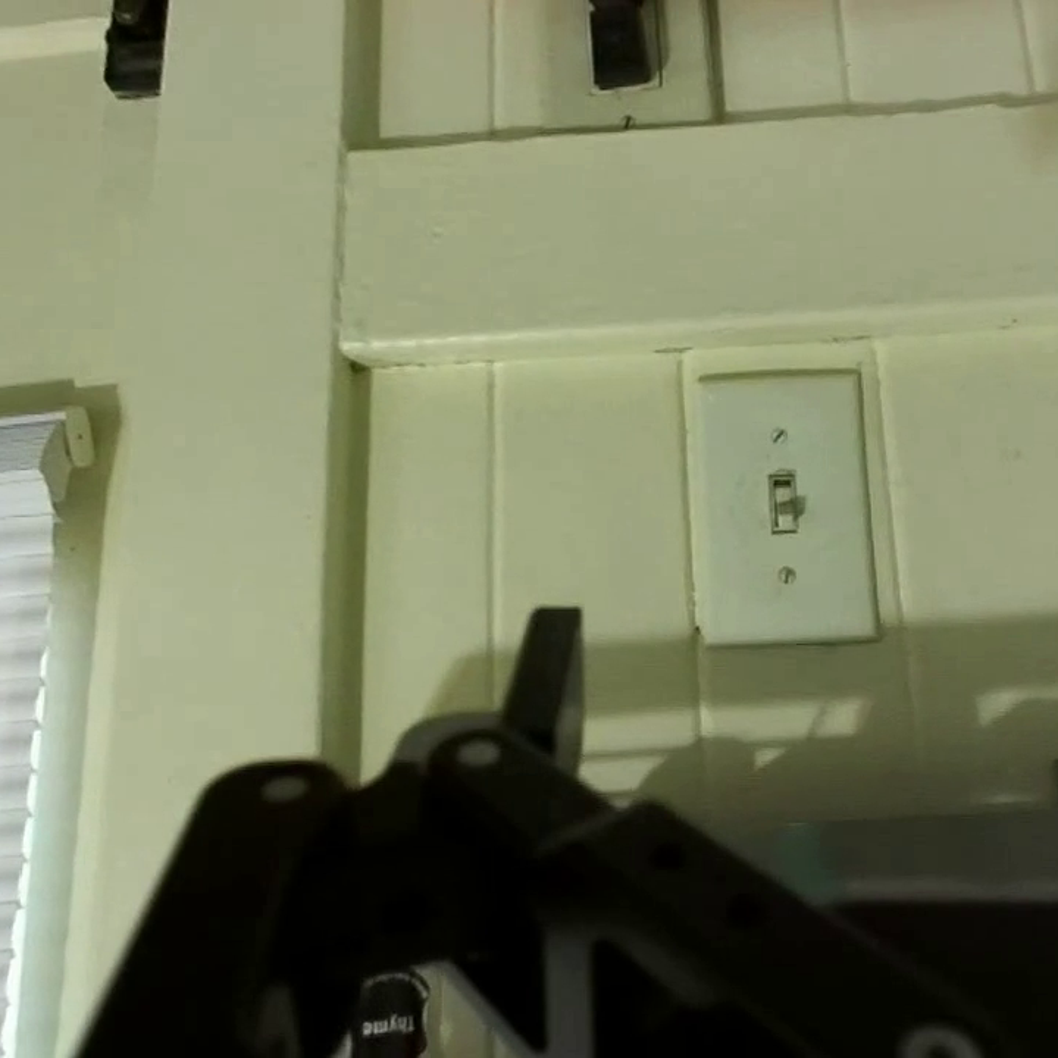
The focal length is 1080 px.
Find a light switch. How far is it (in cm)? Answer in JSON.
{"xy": [776, 445], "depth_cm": 45.3}
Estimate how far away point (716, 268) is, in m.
0.464
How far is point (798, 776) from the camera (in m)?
0.424
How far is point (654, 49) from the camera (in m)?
0.493
